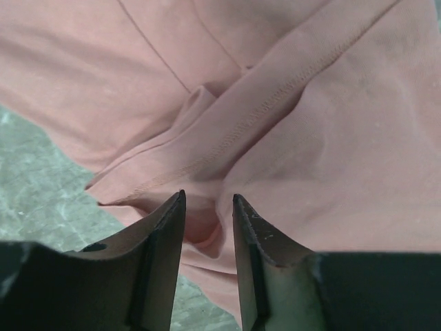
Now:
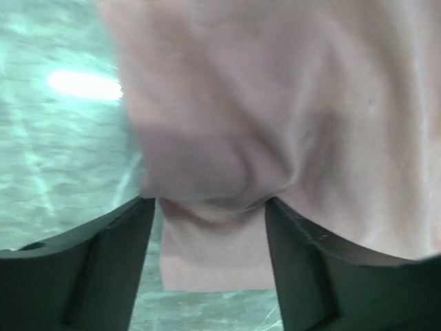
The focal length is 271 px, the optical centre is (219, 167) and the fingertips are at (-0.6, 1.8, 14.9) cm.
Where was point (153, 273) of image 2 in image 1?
[205, 310]
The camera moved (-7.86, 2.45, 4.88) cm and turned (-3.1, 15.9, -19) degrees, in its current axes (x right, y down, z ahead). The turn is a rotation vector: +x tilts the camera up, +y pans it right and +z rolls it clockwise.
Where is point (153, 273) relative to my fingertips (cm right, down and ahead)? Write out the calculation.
In image 1: (205, 310)
Lens distortion: small
With the camera's turn undone = (205, 310) rotated by (3.1, -15.9, 19) degrees = (82, 277)
Parallax in x = 82 - 153 = -71 px
Pixels from centre = 82 - 219 = -137 px
Depth = (focal length × move right - pixels from centre × move ahead) / parallax = (271 × (-7.86) - (-137) × 4.88) / (-71) = (-2130.06 - (-668.56)) / (-71) = -1461.5 / (-71) = 20.6 cm
Right of the camera = (x - centre x) × depth / focal length = (153 - 219) × 20.6 / 271 = -5.0 cm
Down from the camera = (y - centre y) × depth / focal length = (273 - 167) × 20.6 / 271 = 8.1 cm
Offset = (right, down, depth) - fingertips = (-5.0, 8.1, 20.6) - (-0.6, 1.8, 14.9) = (-4.4, 6.3, 5.7) cm
Between the fingers? no
